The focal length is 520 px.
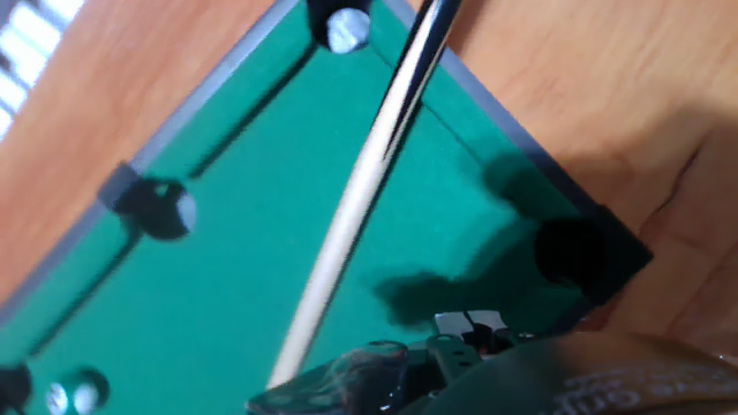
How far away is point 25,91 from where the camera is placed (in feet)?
1.157

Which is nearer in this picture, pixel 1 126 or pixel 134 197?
pixel 134 197

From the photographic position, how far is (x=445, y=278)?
0.298 metres

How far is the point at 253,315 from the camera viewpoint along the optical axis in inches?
11.95

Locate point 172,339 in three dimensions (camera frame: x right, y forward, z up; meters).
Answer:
(-0.119, 0.306, -0.075)

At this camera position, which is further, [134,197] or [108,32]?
[108,32]

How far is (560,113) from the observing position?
340 mm

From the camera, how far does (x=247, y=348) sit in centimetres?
30.6

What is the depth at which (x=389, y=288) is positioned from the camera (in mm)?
300

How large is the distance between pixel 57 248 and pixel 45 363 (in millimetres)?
79

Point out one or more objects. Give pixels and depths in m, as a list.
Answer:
- cue (368,179): 0.270 m

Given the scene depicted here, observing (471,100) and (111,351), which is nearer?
(471,100)

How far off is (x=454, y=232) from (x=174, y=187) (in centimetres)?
16.1

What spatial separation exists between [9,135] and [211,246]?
0.178 meters

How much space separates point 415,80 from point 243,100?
92 millimetres

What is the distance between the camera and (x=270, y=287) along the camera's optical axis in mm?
302

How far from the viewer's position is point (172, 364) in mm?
308

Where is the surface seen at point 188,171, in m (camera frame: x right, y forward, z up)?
(-0.102, 0.285, 0.022)
